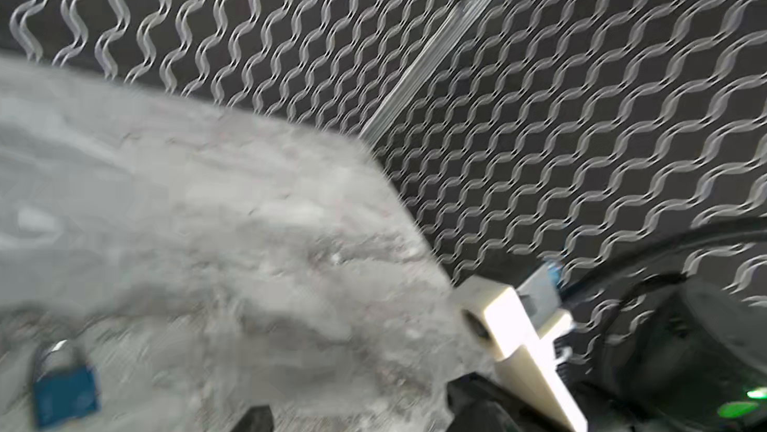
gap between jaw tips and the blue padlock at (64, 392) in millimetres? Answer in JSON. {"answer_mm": 304}
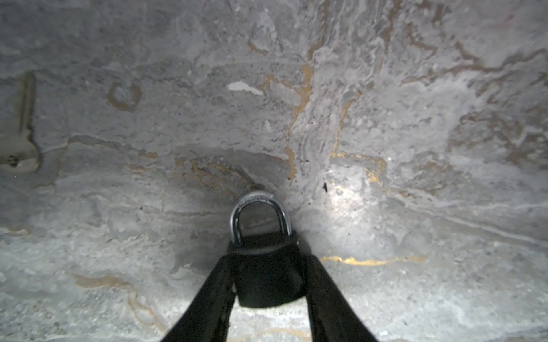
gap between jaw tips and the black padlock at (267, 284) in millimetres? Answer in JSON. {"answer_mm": 12}
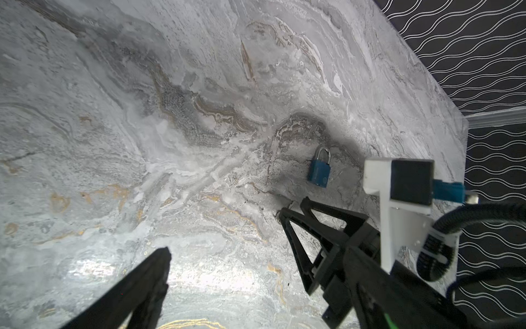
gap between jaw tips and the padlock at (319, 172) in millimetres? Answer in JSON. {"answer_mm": 225}
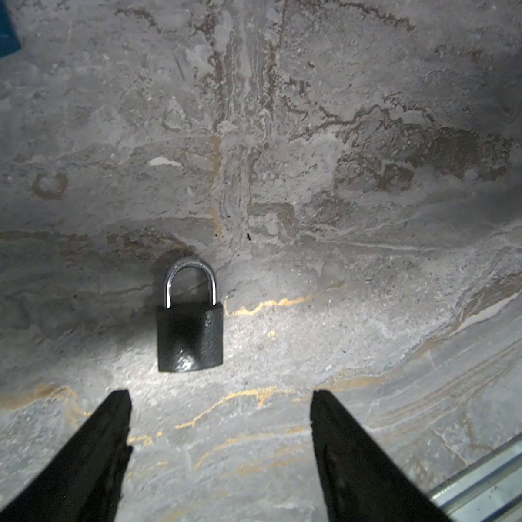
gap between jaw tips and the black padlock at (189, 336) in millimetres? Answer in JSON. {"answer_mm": 46}
